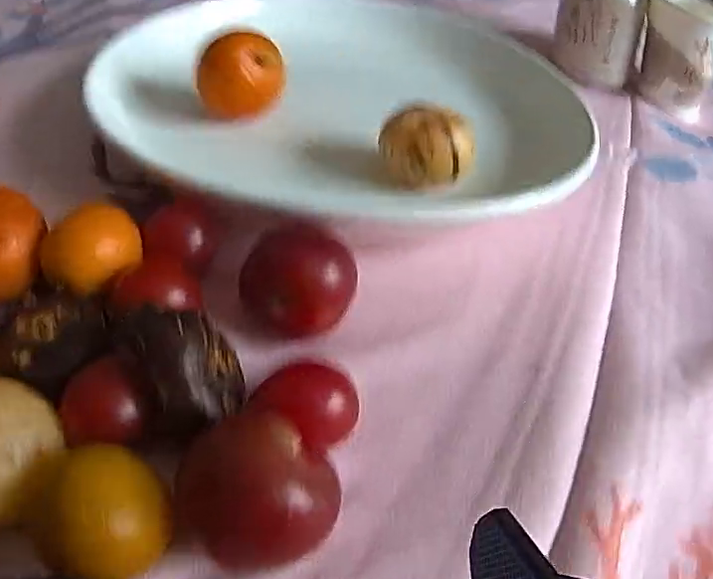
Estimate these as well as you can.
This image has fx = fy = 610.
How far is the spot at pixel <221, 450> from me, looking through this camera in cm? Number only.
=> 13.6
From where this photo was taken, how far away is the spot at pixel <94, 62> in cm? Number only.
=> 27.7
depth of the spot at pixel <590, 148>
Give it in cm. Number only.
=> 26.3
I want to know how far the spot at pixel <679, 337> is from the camera. Give it in cm. Number only.
=> 22.8
Distance from camera: which is greater, the spot at pixel <147, 522> or the spot at pixel <464, 432>?
=> spot at pixel <464, 432>
Say the depth of the spot at pixel <142, 110>. Give it in cm. Number only.
=> 28.6
Give me the direct distance from the spot at pixel <94, 62> to the spot at pixel <464, 432>. Give it in cm. Number only.
=> 24.7
Measure how far the spot at pixel <147, 522> and the spot at pixel <142, 110> are from each other. Give it in cm. Number only.
=> 22.1
